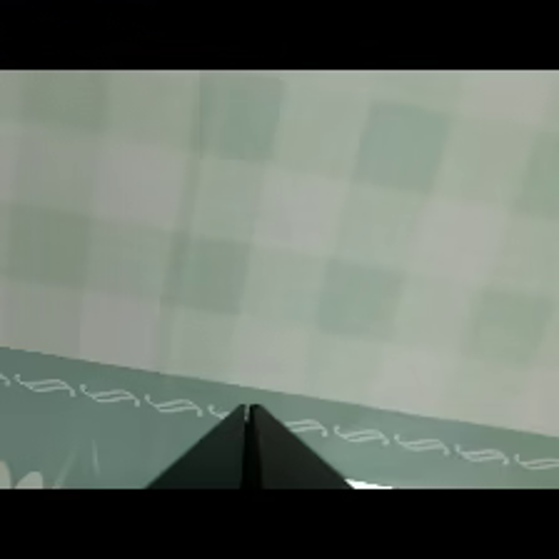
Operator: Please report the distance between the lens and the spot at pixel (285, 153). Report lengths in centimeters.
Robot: 27.9cm
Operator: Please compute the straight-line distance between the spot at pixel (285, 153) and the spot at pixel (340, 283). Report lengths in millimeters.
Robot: 74mm
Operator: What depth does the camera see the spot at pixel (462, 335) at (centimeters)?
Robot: 31.9cm
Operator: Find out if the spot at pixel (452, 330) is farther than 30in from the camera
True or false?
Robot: false
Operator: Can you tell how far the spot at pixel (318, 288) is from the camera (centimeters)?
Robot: 30.6cm
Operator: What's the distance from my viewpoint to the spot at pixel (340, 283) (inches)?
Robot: 12.0in
